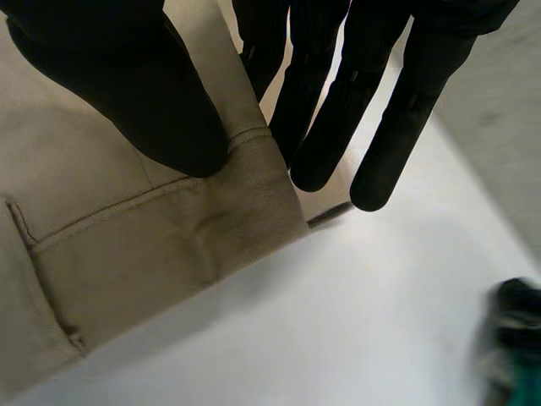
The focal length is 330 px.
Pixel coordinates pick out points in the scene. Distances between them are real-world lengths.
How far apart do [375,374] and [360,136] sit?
10.73 inches

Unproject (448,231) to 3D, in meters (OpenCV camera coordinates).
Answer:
(0.234, 0.040, 0.428)

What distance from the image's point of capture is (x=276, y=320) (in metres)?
0.214

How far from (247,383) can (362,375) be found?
0.306 feet

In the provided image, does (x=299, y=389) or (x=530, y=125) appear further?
(x=530, y=125)

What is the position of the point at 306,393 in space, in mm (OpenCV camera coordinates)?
(23, 117, 200)

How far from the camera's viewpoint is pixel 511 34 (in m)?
0.524

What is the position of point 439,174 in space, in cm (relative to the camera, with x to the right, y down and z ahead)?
(26.8, -4.0, 51.5)

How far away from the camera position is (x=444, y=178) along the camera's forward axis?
0.519m

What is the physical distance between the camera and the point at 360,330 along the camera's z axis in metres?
0.251

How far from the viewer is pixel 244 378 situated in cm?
18.4

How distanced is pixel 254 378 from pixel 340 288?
0.337 ft

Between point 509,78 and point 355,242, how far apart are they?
0.458 m

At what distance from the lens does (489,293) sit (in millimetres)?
406

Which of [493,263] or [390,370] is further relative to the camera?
[493,263]

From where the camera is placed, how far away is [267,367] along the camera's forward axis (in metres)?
0.194

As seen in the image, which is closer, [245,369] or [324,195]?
[245,369]

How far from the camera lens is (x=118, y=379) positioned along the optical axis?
15.4cm

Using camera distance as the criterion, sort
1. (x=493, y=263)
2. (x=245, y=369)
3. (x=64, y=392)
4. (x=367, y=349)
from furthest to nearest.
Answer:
(x=493, y=263)
(x=367, y=349)
(x=245, y=369)
(x=64, y=392)

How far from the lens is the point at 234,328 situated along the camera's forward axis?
19.5cm

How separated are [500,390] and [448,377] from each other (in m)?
0.068

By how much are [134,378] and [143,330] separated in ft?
0.073

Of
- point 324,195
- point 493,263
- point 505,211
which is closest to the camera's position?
point 324,195
